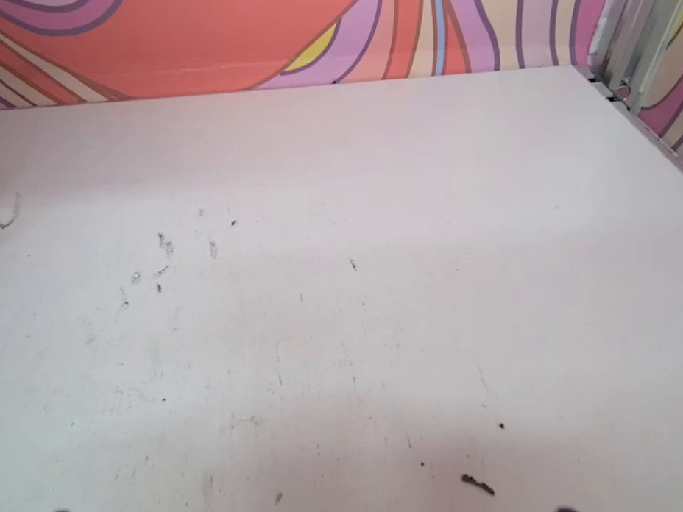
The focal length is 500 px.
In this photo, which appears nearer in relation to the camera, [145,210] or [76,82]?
[145,210]

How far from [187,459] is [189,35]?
0.31 meters

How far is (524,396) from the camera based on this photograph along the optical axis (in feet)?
0.66

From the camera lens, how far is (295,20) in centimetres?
38.1

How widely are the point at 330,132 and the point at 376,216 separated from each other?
87 millimetres

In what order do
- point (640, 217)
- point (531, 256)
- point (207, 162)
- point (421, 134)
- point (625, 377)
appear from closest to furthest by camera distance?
point (625, 377) < point (531, 256) < point (640, 217) < point (207, 162) < point (421, 134)

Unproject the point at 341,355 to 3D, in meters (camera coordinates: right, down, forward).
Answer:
(-0.002, 0.040, 0.213)

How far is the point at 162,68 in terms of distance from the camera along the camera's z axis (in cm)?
38.8

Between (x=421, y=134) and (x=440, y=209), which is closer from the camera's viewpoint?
(x=440, y=209)

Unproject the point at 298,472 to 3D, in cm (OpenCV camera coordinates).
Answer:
(-1.7, 7.4, 17.9)

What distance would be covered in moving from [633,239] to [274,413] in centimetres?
20.1

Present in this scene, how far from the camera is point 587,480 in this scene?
0.18 m

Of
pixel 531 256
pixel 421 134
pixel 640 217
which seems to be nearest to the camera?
pixel 531 256

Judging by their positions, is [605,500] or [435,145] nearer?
[605,500]

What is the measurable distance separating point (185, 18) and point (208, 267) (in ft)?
0.71

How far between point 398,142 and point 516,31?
170 mm

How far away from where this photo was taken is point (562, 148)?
32.3cm

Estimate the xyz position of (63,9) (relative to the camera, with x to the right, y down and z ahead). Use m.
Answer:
(-0.207, -0.171, 0.352)

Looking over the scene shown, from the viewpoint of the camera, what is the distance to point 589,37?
1.400ft

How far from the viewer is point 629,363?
0.704 ft

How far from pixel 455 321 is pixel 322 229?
0.08 meters

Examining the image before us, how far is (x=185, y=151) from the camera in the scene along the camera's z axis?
1.038 ft

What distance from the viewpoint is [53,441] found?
0.596 feet
